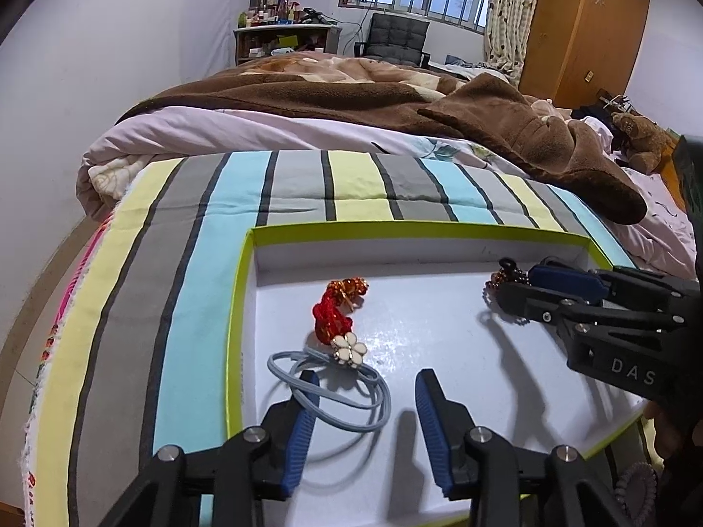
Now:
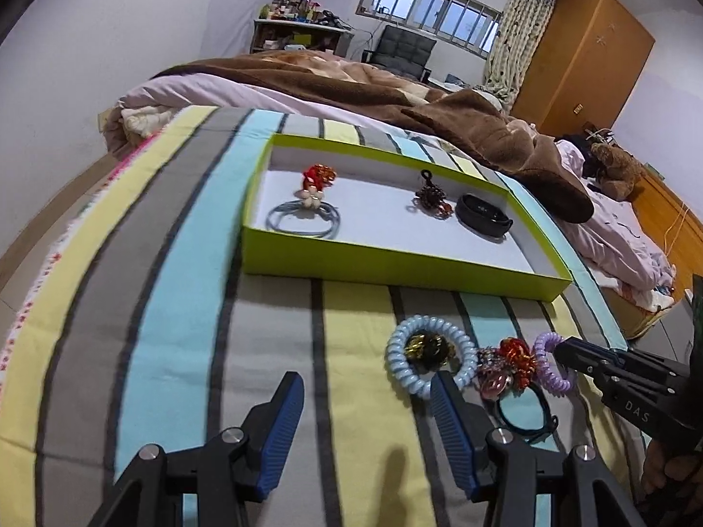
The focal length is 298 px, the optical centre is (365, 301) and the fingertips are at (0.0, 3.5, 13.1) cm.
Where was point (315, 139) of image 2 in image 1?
[322, 220]
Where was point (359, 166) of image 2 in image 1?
[397, 249]
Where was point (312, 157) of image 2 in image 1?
[323, 251]
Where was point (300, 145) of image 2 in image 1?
[300, 238]
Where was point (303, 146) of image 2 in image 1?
[305, 238]
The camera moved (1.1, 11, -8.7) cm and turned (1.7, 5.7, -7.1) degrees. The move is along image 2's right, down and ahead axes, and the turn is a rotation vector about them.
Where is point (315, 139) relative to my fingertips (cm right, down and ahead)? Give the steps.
In image 1: (322, 220)
Lens distortion: too large to triangulate
Depth by eye ≈ 24.7 cm
Right of the camera ≈ -4.7 cm
Down from the camera ≈ -15.2 cm
From the fingertips = (right, down, depth) - fingertips = (-4.7, -15.2, 24.7) - (0.0, 3.5, 13.1) = (-4.7, -18.7, 11.6) cm
Is that point where the fingertips would close? no
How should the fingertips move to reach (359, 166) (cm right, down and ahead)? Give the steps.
In image 1: (397, 249)
Lens distortion: too large to triangulate
Depth by eye ≈ 27.3 cm
Right of the camera ≈ -0.6 cm
Down from the camera ≈ -13.4 cm
From the fingertips = (right, down, depth) - fingertips = (-0.6, -13.4, 27.3) - (0.0, 3.5, 13.1) = (-0.6, -16.9, 14.2) cm
Is that point where the fingertips would close? no
